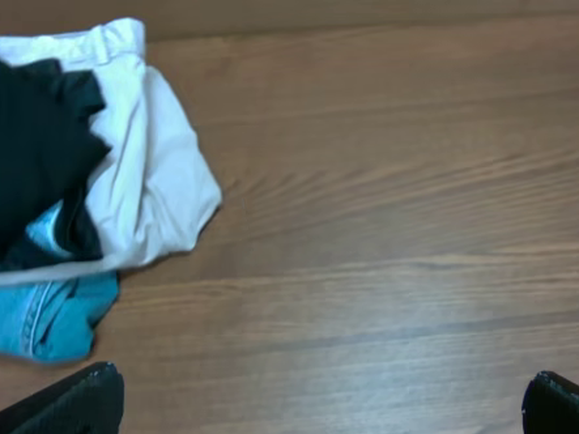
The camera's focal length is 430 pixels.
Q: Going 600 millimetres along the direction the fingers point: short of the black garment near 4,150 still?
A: No.
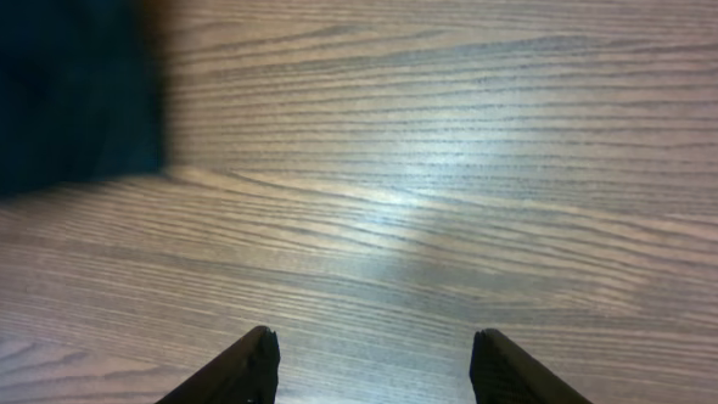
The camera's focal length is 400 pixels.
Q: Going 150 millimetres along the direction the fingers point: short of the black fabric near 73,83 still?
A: Yes.
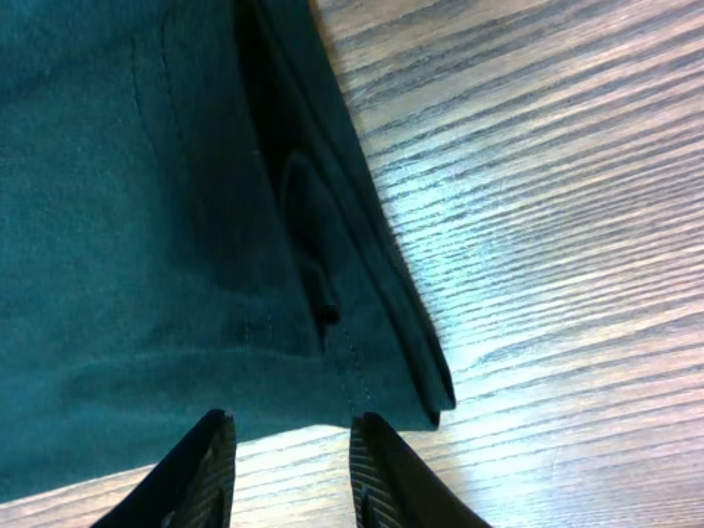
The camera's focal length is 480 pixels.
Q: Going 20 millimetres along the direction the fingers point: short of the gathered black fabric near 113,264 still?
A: Yes.
